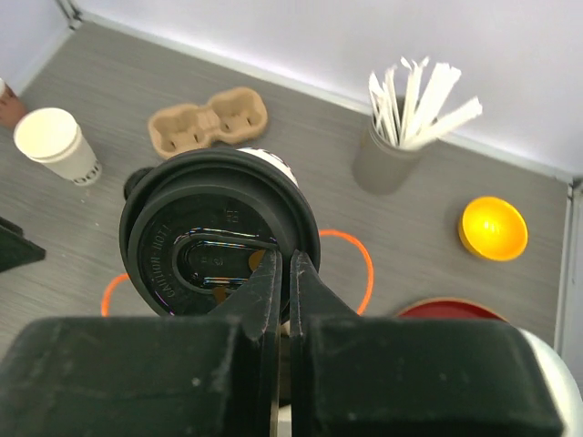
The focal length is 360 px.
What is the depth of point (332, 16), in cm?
61.7
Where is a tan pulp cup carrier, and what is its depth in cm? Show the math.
Pixel: (233, 117)
Opposite edges: (151, 139), (264, 107)
Size in the image = √((264 − 151)² + (139 − 107)²) = 117 px
Real size ≈ 21.3 cm
Depth = focal length × real size / size in the image = 360 × 21.3 / 117 = 65.5 cm
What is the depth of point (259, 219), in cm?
14.2
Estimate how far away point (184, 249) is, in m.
0.15
